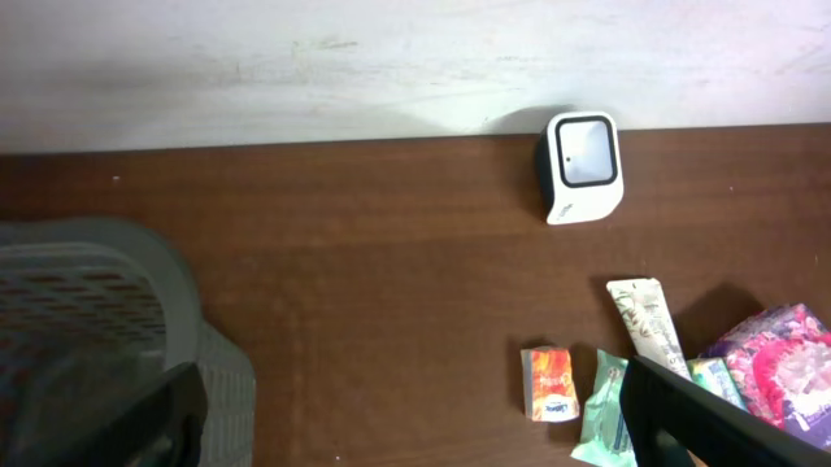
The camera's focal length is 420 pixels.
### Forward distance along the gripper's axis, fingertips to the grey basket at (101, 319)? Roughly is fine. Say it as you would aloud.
nine inches

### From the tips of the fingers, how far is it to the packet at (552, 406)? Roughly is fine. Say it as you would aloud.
seventeen inches

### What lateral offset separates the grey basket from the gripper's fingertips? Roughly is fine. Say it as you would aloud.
left eleven inches

